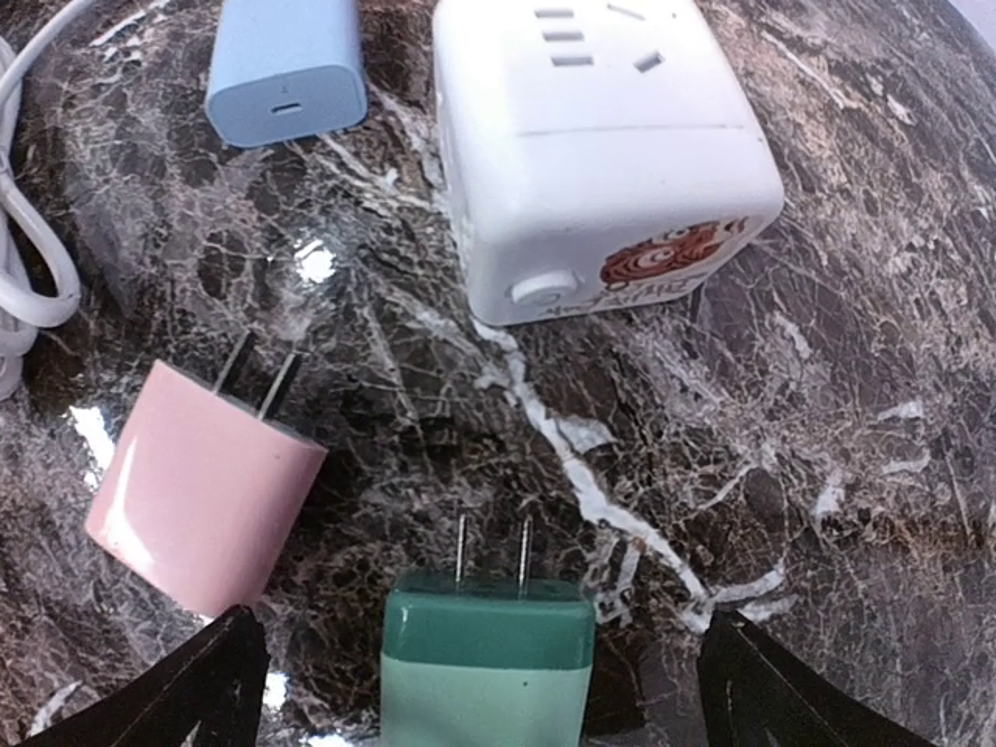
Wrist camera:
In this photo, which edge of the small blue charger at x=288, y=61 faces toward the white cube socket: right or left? right
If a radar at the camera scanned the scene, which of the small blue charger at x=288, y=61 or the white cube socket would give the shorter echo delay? the white cube socket
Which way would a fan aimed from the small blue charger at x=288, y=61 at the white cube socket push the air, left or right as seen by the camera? right
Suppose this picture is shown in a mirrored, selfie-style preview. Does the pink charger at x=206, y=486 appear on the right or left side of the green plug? right
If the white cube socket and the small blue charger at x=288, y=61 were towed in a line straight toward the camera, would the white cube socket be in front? yes
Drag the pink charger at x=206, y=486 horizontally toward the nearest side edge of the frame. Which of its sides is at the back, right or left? right
